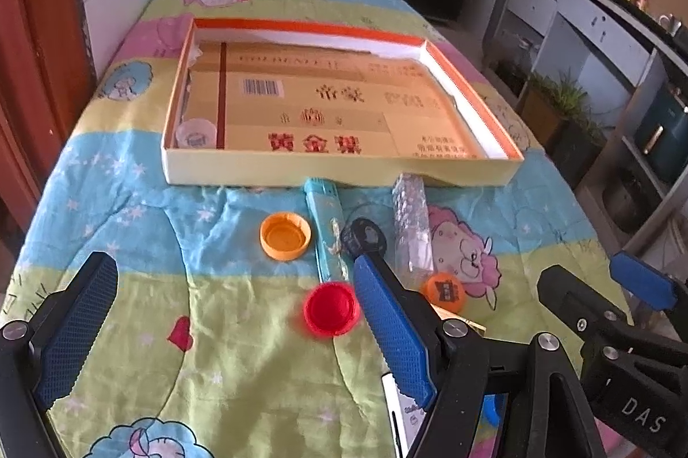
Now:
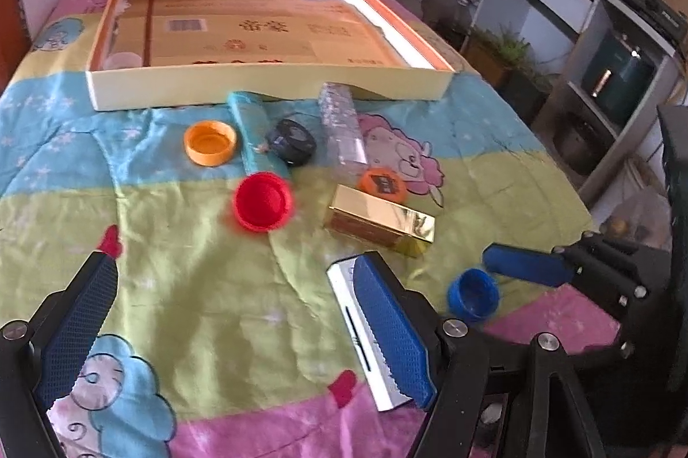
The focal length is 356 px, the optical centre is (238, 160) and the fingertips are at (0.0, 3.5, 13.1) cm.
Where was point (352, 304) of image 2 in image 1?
[397, 407]
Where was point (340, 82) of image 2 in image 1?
[415, 172]
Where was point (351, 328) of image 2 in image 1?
[393, 429]
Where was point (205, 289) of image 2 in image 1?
[268, 388]
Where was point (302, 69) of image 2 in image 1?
[379, 160]
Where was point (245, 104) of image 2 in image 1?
[321, 195]
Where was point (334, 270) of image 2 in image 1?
[388, 377]
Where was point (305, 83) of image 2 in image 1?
[381, 173]
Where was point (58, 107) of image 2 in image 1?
[128, 173]
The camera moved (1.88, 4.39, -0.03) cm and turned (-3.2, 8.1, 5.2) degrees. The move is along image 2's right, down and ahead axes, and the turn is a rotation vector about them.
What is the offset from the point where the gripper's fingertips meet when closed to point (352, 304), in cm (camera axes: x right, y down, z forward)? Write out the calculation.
In image 1: (397, 407)
Lens distortion: too large to triangulate
Depth by eye ≈ 14.7 cm
Right of the camera ≈ 5.2 cm
Down from the camera ≈ 6.6 cm
Offset = (right, down, depth) - fingertips = (5.2, 6.6, 14.7) - (0.0, 3.5, 13.1) = (5.2, 3.1, 1.6) cm
Between the fingers? no
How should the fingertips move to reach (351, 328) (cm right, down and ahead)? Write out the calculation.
In image 1: (393, 429)
Lens distortion: too large to triangulate
Depth by eye ≈ 14.4 cm
Right of the camera ≈ 5.2 cm
Down from the camera ≈ 7.8 cm
Offset = (right, down, depth) - fingertips = (5.2, 7.8, 14.4) - (0.0, 3.5, 13.1) = (5.2, 4.3, 1.3) cm
Between the fingers? no
